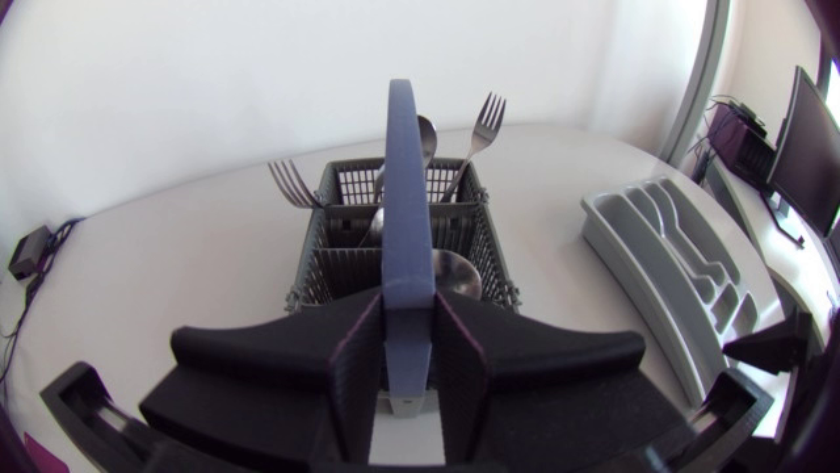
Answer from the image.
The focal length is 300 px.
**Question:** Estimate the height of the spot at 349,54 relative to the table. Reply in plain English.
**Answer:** Its height is 17.1 centimetres.

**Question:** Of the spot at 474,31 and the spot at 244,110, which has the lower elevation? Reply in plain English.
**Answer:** The spot at 244,110 is lower.

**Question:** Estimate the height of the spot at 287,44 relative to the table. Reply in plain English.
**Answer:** It's 20.6 centimetres up.

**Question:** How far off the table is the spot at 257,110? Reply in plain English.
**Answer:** It's 10.0 centimetres up.

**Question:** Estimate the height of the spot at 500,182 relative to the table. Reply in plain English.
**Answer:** Its height is 0.0 centimetres.

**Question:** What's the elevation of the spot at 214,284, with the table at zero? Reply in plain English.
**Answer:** It's 0.0 centimetres up.

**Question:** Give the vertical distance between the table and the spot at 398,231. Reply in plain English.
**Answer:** It's 21.4 centimetres up.

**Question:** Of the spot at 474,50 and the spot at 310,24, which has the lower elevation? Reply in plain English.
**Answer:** It's the spot at 474,50.

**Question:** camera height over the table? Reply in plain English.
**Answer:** It's 28.6 centimetres up.

